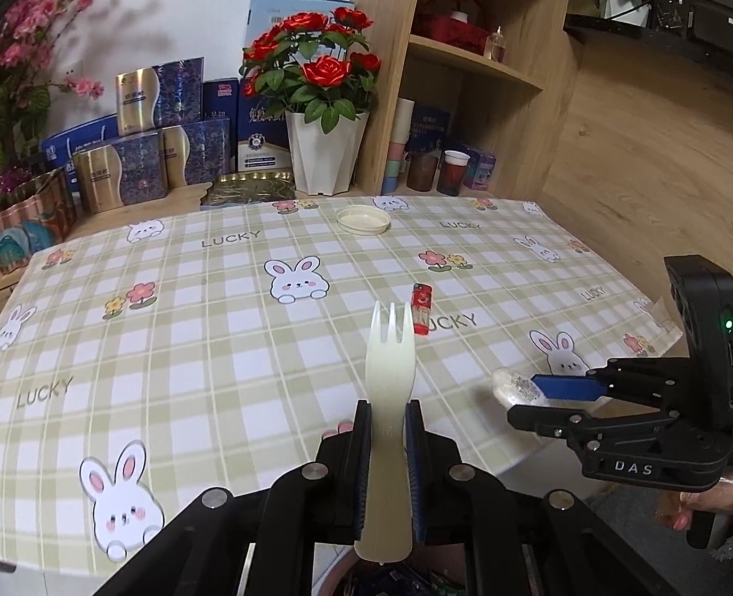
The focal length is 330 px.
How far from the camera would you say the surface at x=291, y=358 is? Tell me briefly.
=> 302 mm, roughly.
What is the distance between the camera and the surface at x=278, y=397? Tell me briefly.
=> It's roughly 265 mm from the lens.
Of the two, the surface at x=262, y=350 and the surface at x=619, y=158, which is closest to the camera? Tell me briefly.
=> Going with the surface at x=262, y=350.
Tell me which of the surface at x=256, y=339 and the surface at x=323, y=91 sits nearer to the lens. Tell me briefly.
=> The surface at x=256, y=339, I think.
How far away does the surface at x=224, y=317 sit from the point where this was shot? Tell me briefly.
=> It's about 332 mm away.
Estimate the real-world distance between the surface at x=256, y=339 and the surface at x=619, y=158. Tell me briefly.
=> approx 898 mm
